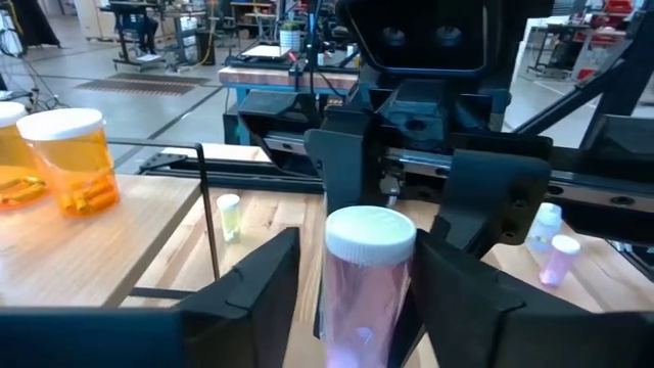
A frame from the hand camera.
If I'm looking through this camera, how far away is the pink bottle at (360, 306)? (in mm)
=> 103 mm.
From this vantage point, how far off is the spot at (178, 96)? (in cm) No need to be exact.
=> 367 cm.
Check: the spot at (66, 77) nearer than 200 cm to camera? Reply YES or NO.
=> NO.
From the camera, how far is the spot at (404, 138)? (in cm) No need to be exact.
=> 15 cm.
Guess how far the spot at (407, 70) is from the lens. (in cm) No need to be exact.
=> 14 cm.
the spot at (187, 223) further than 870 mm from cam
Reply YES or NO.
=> NO.
